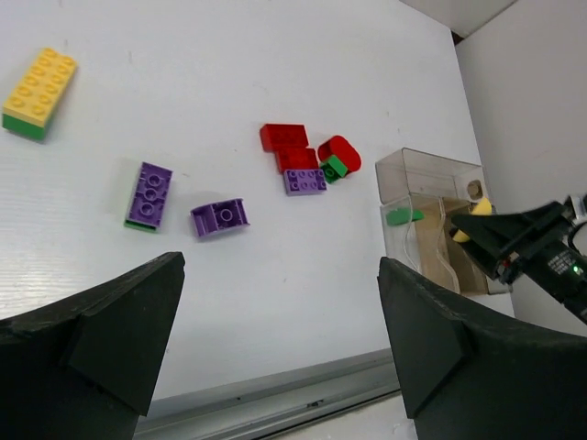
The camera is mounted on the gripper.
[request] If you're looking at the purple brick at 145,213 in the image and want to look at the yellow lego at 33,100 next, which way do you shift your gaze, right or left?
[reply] left
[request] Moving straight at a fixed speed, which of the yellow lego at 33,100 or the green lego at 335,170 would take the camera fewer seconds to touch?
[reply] the yellow lego
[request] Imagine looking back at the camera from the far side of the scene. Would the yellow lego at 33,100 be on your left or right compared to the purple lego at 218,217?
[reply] right
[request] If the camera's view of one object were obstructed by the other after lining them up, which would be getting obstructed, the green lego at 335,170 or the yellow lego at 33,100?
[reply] the green lego
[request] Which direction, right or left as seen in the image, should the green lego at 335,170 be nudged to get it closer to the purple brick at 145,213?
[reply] left
